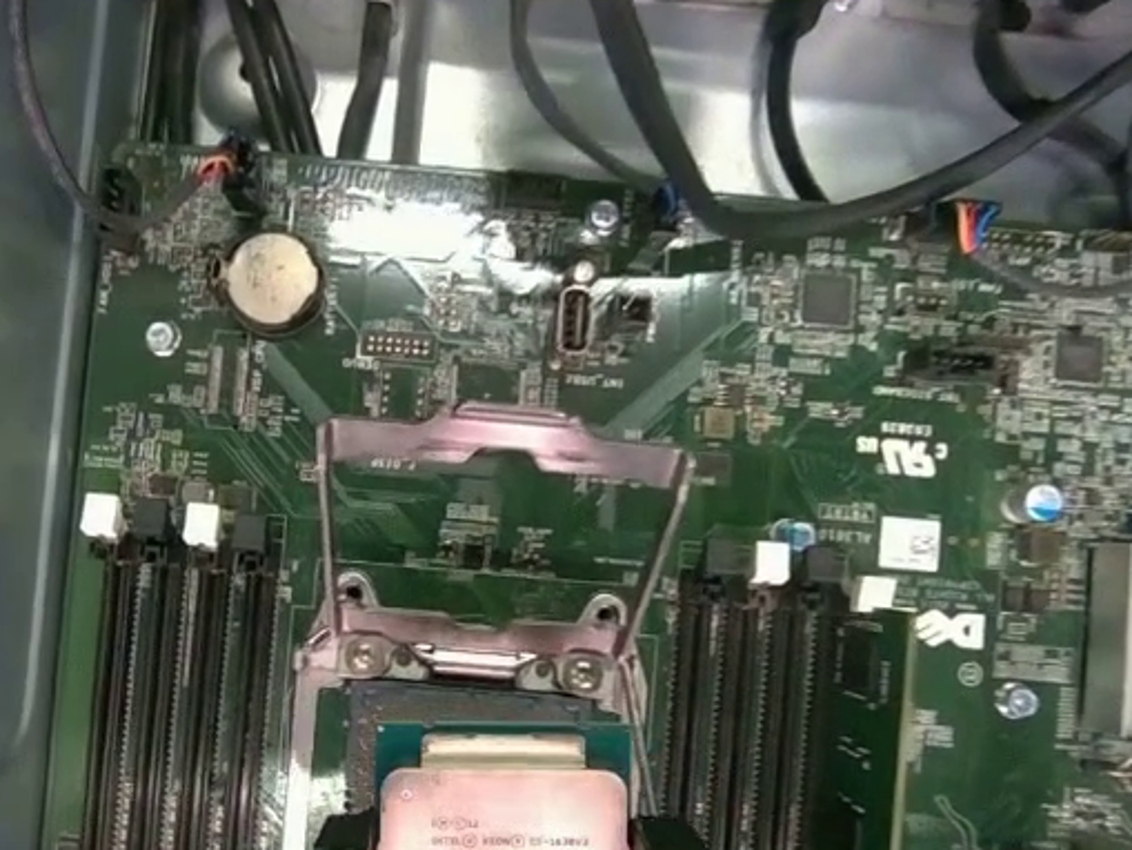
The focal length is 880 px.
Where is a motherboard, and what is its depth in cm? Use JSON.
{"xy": [532, 421], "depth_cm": 14.1}
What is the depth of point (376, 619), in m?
0.193
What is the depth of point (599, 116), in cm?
21.3
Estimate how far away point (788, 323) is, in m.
0.199
